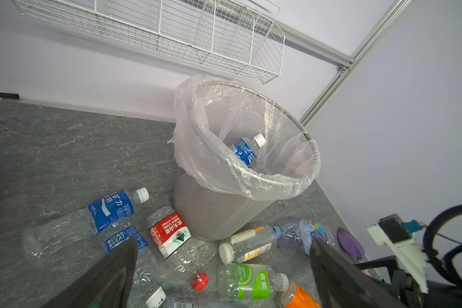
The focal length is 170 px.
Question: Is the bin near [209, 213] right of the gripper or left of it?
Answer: left

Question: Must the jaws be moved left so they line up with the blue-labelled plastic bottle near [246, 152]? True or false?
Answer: false

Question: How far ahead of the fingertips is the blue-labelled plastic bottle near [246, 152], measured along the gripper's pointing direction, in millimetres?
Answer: approximately 324 millimetres

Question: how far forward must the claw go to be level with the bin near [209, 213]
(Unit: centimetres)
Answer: approximately 20 centimetres

